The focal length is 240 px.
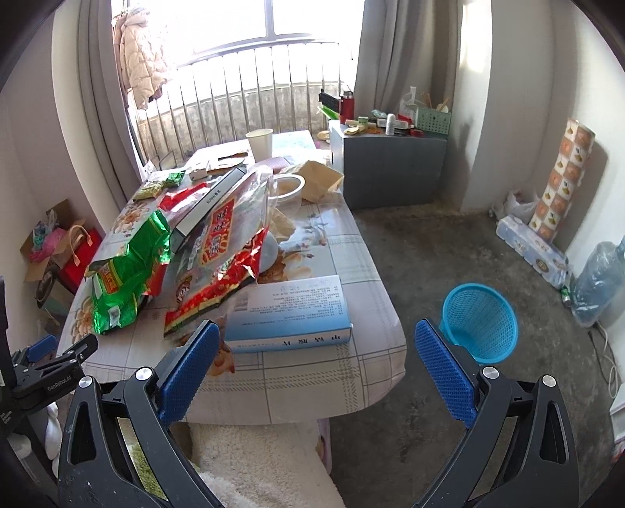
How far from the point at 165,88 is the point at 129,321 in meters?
2.383

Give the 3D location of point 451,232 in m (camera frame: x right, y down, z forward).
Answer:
(0.680, -0.127, 1.078)

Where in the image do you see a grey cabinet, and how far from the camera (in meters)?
(390, 168), 1.063 meters

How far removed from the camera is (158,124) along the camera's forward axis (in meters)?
1.733

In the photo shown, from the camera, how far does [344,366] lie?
197 millimetres

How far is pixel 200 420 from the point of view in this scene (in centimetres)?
16.0

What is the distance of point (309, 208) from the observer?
1.220ft

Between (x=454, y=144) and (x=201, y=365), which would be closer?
(x=201, y=365)

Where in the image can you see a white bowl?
(289,187)

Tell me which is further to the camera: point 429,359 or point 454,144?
point 454,144

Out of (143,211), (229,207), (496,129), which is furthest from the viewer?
(496,129)

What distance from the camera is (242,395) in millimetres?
178

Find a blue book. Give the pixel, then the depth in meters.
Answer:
[289, 317], 0.216 meters

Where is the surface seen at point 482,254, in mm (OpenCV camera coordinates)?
(797, -15, 959)

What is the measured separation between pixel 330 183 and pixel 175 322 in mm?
329

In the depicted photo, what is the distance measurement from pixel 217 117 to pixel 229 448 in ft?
8.095

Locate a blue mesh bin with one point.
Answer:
(479, 326)

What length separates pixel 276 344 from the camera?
206 millimetres

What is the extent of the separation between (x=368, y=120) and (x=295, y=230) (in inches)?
38.37

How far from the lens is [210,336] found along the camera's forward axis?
3.81 inches

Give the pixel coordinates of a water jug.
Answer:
(598, 281)

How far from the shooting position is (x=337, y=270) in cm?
27.2
